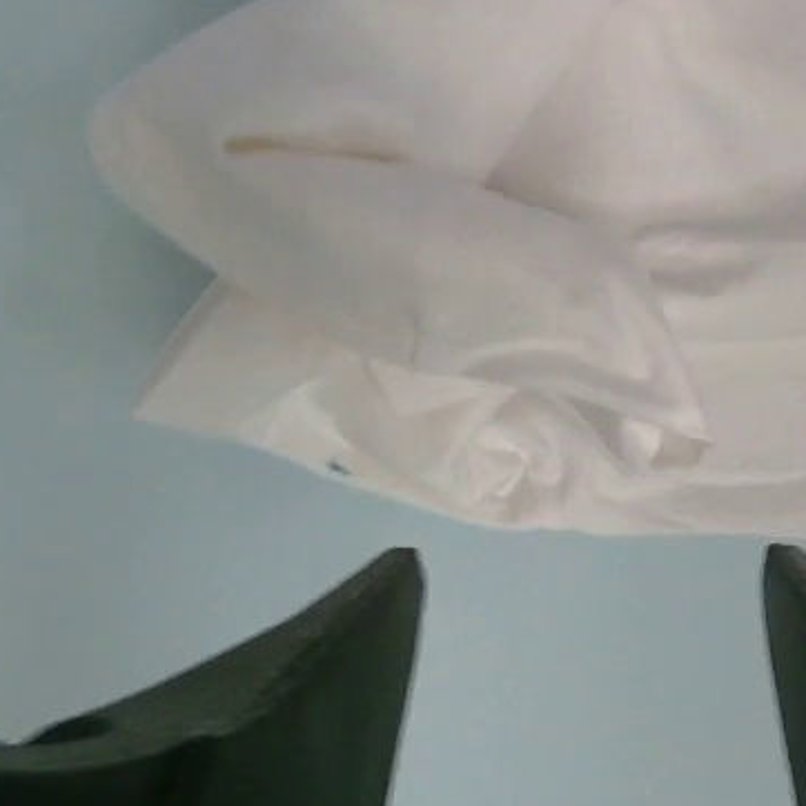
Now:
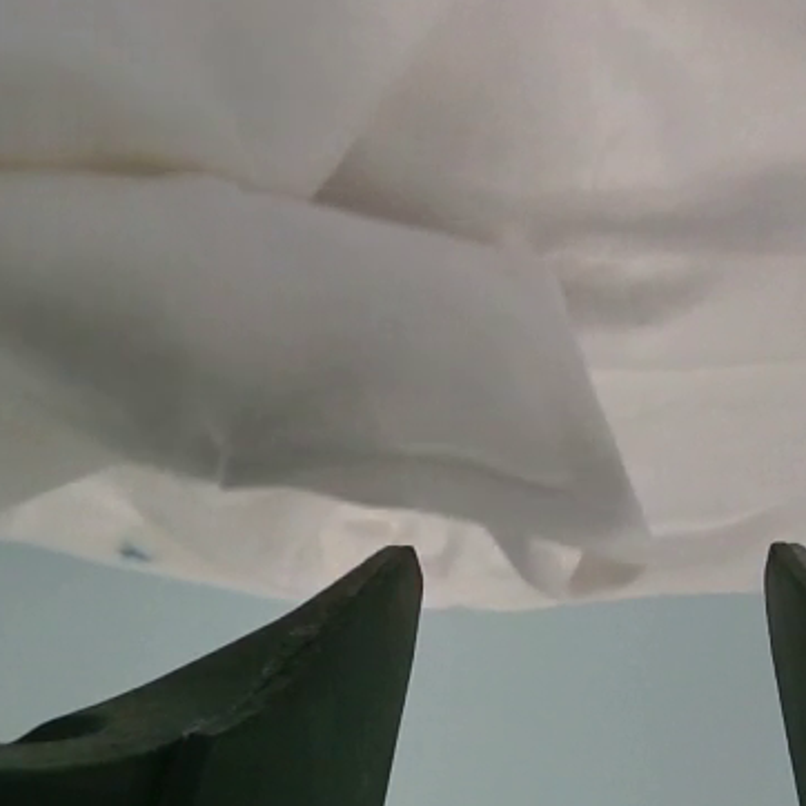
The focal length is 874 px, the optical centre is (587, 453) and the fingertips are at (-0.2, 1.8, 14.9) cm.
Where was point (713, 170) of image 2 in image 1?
[762, 182]
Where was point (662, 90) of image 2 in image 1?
[720, 124]
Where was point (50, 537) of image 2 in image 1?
[286, 449]
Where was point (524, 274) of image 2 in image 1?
[619, 251]
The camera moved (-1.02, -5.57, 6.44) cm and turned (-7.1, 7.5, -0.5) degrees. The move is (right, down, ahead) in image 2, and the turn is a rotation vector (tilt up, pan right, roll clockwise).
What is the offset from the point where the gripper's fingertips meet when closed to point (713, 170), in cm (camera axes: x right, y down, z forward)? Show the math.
Match in image 1: (762, 182)
Lens distortion: small
With the camera's turn undone = (762, 182) rotated by (7.1, -7.5, 0.5) degrees = (654, 65)
Parallax in y = 65 - 170 = -105 px
Pixels from centre = 65 - 453 = -388 px
Depth = (focal length × move down - pixels from centre × move ahead) / parallax = (874 × (-5.57) - (-388) × 6.44) / (-105) = (-4868.18 - (-2498.72)) / (-105) = -2369.46 / (-105) = 22.6 cm
Right of the camera = (x - centre x) × depth / focal length = (713 - 587) × 22.6 / 874 = 3.3 cm
Down from the camera = (y - centre y) × depth / focal length = (170 - 453) × 22.6 / 874 = -7.3 cm
From the fingertips = (right, down, depth) - fingertips = (3.3, -7.3, 22.6) - (-0.2, 1.8, 14.9) = (3.5, -9.1, 7.7) cm
Between the fingers? no
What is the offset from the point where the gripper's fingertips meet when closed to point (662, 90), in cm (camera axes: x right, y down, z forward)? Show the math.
Match in image 1: (720, 124)
Lens distortion: small
With the camera's turn undone = (720, 124) rotated by (7.1, -7.5, 0.5) degrees = (612, -1)
Parallax in y = -1 - 90 = -91 px
Pixels from centre = -1 - 453 = -454 px
Depth = (focal length × move down - pixels from centre × move ahead) / parallax = (874 × (-5.57) - (-454) × 6.44) / (-91) = (-4868.18 - (-2923.76)) / (-91) = -1944.42 / (-91) = 21.4 cm
Right of the camera = (x - centre x) × depth / focal length = (662 - 587) × 21.4 / 874 = 1.8 cm
Down from the camera = (y - centre y) × depth / focal length = (90 - 453) × 21.4 / 874 = -8.9 cm
From the fingertips = (right, down, depth) - fingertips = (1.8, -8.9, 21.4) - (-0.2, 1.8, 14.9) = (2.0, -10.7, 6.5) cm
Between the fingers? no
